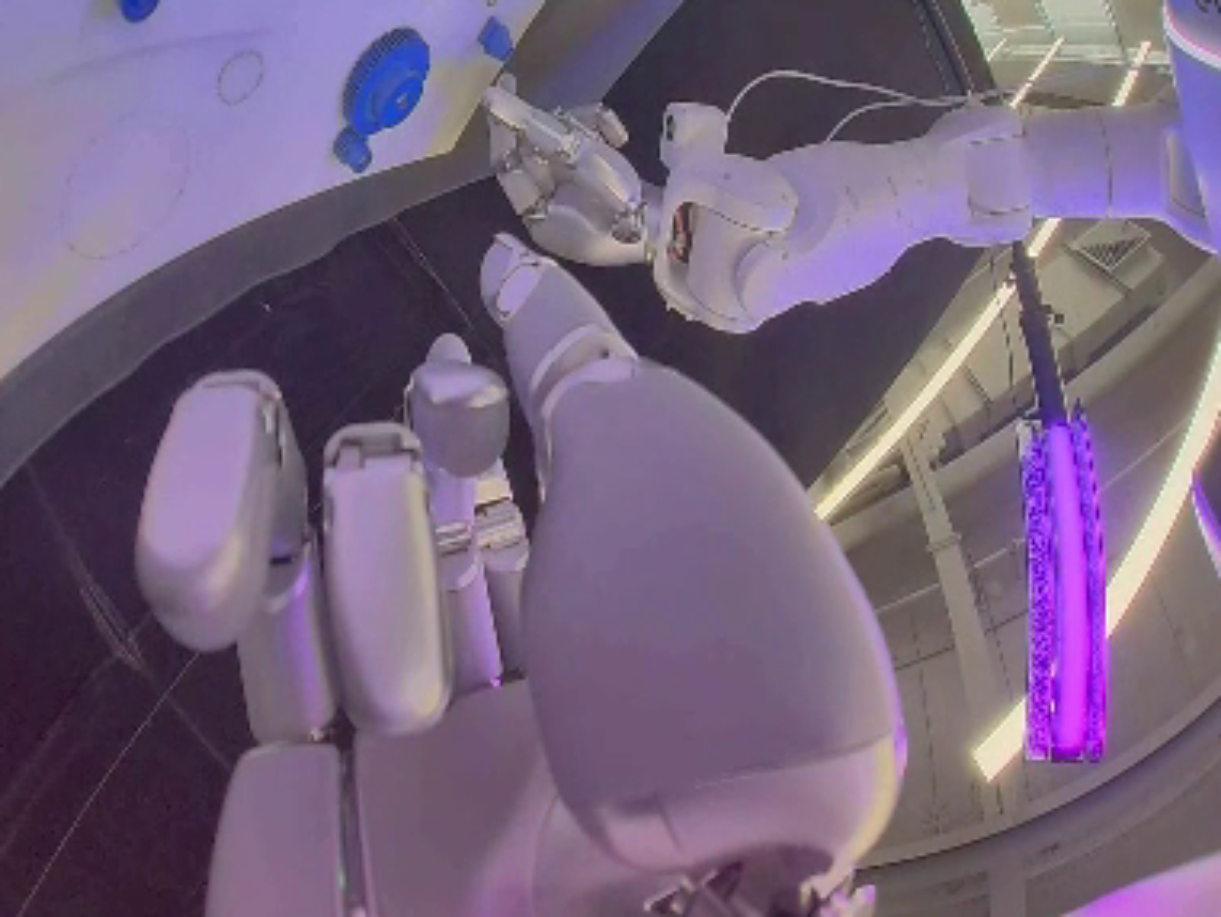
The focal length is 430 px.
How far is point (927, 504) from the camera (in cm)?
206.1
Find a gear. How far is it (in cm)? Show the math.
Position in the image: (389, 78)
Opposite edges: (366, 135), (408, 30)
Size in the image = √((408 − 366)² + (135 − 30)²) = 113 px
Physical size ≈ 5.8 cm
Depth = focal length × physical size / size in the image = 430 × 5.8 / 113 = 22.1 cm
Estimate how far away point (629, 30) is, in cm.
52.3
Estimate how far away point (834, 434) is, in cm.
120.8
